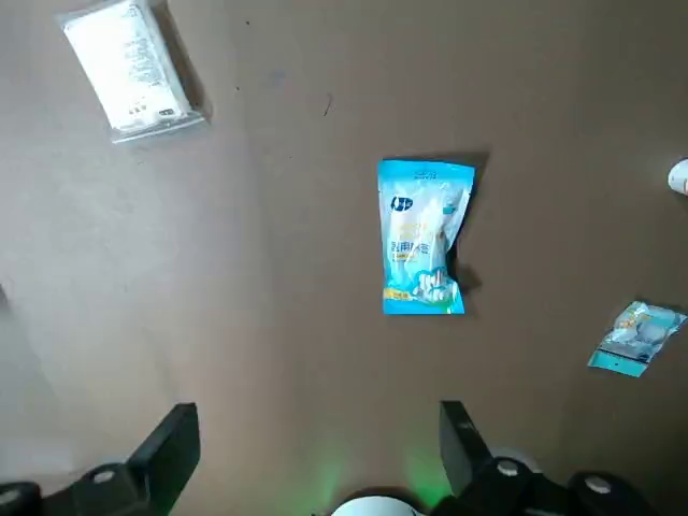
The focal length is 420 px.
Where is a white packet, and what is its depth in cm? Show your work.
Location: (115, 38)
Endpoints: (92, 85), (167, 52)
Span in pixels = sqrt((167 - 92)^2 + (85 - 52)^2) = 82 px
Physical span ≈ 7.5 cm
Depth = focal length * physical span / span in pixels = 420 * 7.5 / 82 = 38.4 cm
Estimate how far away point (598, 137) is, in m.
0.401
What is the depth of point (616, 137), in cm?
40.0
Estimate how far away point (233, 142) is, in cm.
40.9
